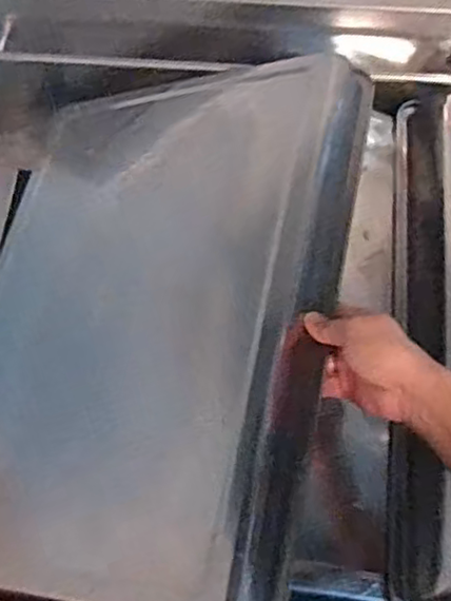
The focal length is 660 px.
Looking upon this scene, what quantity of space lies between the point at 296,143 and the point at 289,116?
0.035m

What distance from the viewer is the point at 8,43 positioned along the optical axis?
792 mm

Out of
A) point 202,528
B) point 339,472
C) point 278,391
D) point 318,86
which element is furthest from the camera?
point 318,86

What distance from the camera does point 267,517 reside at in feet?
1.602

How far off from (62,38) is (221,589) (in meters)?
0.644

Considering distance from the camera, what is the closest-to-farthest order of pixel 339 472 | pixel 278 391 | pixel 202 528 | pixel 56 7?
pixel 202 528 → pixel 278 391 → pixel 339 472 → pixel 56 7

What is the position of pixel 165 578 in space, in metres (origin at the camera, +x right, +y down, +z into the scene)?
(-0.044, 0.206, 0.465)

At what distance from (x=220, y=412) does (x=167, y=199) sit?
22.8 centimetres

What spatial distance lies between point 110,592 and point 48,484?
11.1cm

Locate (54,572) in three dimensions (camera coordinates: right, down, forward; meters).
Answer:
(-0.137, 0.217, 0.500)

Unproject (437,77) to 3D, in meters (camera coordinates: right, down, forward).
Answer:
(0.223, -0.227, 0.752)

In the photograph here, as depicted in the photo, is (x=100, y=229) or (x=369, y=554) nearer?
(x=369, y=554)

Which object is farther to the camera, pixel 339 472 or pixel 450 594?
pixel 339 472

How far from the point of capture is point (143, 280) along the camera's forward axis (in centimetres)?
60.6

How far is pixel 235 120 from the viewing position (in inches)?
26.74

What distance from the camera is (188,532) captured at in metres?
0.476

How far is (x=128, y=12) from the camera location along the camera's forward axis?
31.94 inches

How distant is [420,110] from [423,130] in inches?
1.07

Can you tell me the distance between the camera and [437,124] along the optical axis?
0.763 m

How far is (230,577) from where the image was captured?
0.450m

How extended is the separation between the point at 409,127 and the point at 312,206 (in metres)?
0.261

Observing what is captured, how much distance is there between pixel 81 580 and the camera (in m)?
0.488

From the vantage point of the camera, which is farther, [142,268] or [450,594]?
[142,268]
